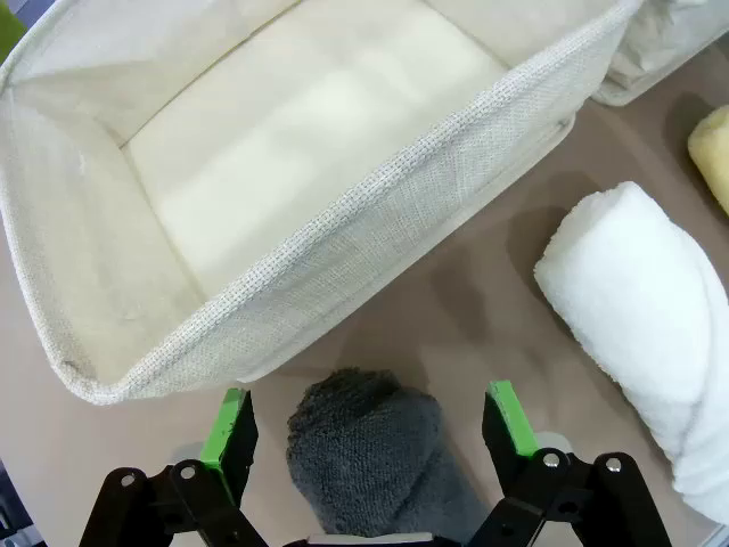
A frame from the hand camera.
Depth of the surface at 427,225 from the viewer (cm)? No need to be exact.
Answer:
Its depth is about 17 centimetres.
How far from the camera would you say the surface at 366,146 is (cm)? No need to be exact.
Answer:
Approximately 25 centimetres.
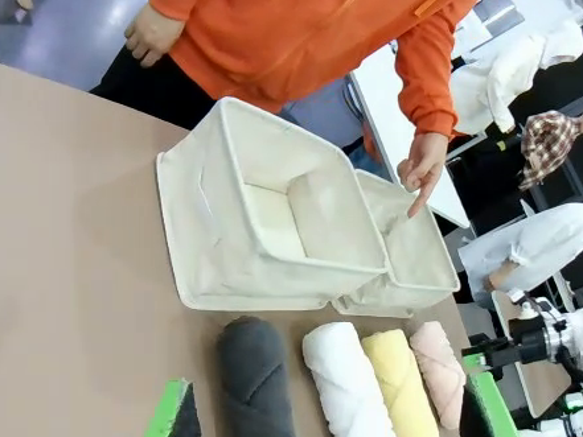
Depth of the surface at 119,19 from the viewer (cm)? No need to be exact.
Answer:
Its depth is about 221 centimetres.
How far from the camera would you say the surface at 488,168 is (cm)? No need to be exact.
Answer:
Approximately 410 centimetres.
